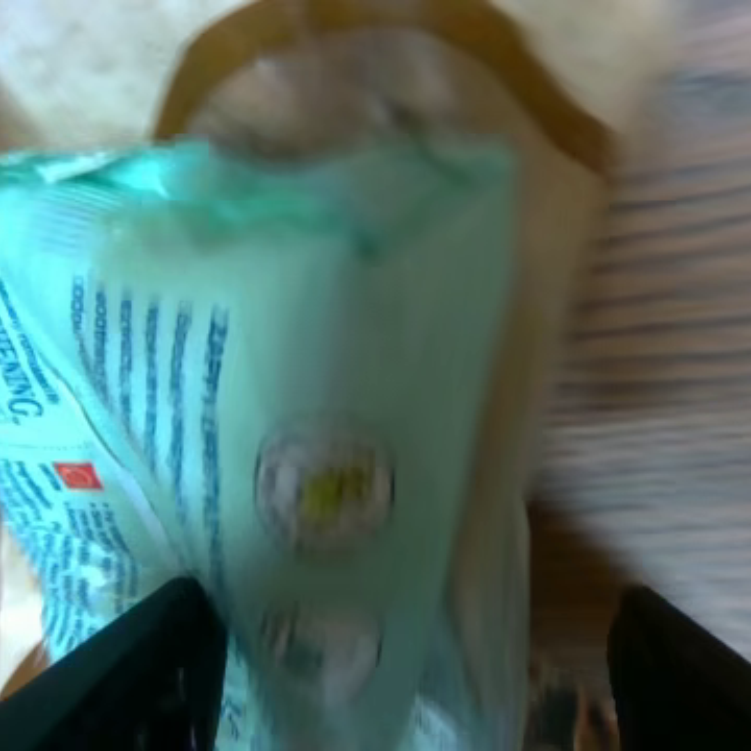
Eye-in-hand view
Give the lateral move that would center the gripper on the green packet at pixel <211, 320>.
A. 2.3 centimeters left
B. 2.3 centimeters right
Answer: A
